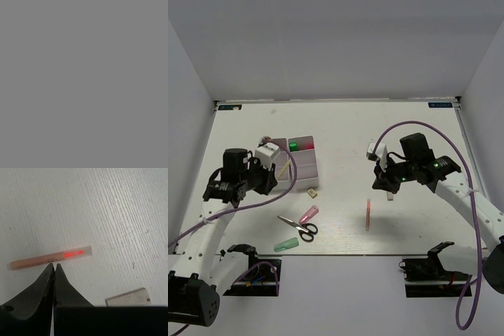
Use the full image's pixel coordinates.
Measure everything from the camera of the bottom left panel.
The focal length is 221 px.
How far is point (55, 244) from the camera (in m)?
0.305
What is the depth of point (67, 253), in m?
0.299
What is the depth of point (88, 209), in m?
0.301
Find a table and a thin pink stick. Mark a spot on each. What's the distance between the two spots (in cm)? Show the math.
Table: at (153, 190), depth ≈ 29.2 cm
Thin pink stick: at (50, 256), depth ≈ 30.2 cm
Gap across the image ≈ 16.4 cm
Depth gap = 30.2 - 29.2 = 1.0 cm
Total distance = √(gap across the image² + depth gap²) = √(16.4² + 1.0²) = 16.4 cm
